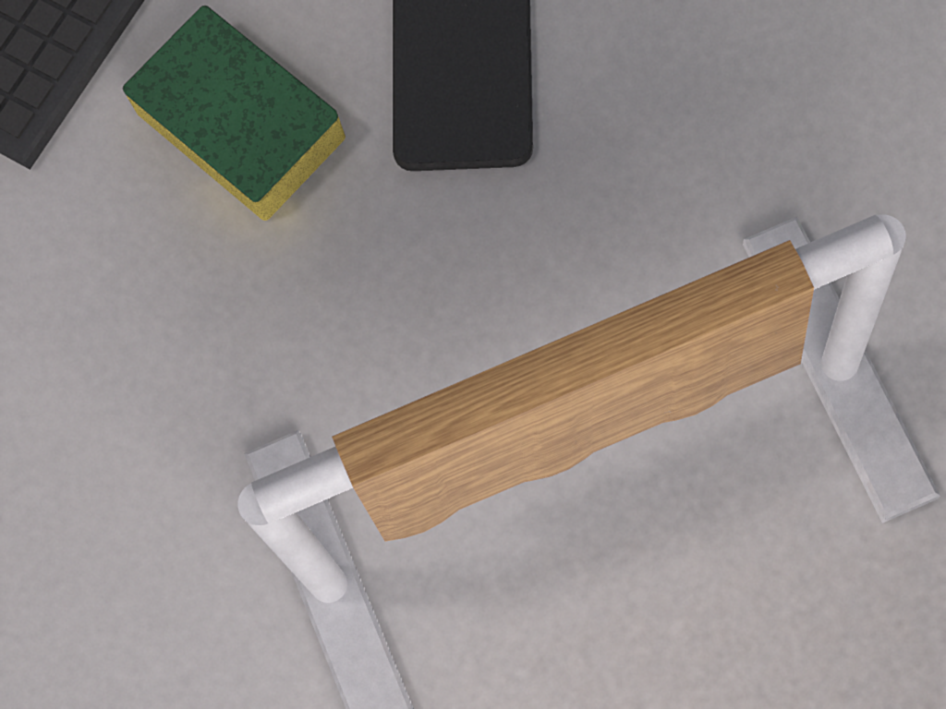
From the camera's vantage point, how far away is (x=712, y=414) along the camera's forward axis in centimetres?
99.4

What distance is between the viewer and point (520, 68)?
1.049 metres

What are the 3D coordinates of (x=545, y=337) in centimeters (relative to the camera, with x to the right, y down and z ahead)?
(3.7, -0.9, 101.3)

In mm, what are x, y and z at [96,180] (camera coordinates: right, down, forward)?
(-202, -93, 1059)

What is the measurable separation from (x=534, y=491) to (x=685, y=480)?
7.6cm

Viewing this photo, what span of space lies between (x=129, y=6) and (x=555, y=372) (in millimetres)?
408

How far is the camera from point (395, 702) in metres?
0.953

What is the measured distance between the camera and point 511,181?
1.040 m

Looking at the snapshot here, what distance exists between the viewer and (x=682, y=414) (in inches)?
34.49

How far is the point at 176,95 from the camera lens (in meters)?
1.033

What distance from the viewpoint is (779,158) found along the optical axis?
1.031 meters

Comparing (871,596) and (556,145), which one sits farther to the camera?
(556,145)

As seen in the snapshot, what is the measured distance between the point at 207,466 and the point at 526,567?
0.562 feet

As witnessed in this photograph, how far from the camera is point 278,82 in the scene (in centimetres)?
103.0

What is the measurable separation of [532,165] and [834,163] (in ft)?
0.517

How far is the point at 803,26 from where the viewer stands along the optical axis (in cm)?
105.2

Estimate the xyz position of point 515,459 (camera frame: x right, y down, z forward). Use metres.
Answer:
(0.018, 0.045, 0.843)

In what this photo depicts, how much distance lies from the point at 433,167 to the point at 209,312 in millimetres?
140

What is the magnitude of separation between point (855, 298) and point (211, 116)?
36.0 centimetres

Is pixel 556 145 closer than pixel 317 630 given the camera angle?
No
